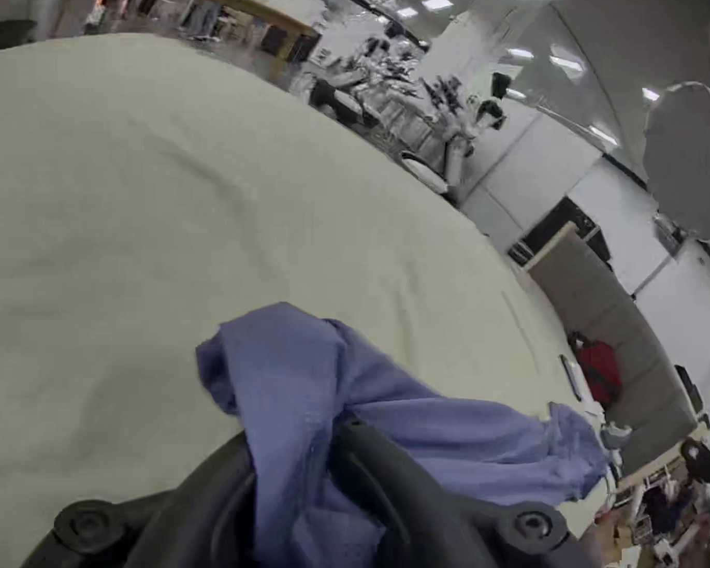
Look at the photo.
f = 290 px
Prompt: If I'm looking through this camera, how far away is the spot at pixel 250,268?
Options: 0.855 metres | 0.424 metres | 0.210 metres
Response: 0.210 metres

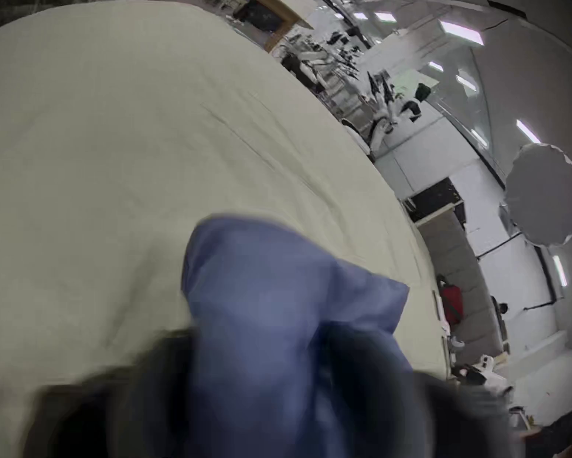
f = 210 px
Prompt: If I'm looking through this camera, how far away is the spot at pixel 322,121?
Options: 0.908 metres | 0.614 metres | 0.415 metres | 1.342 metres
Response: 0.614 metres

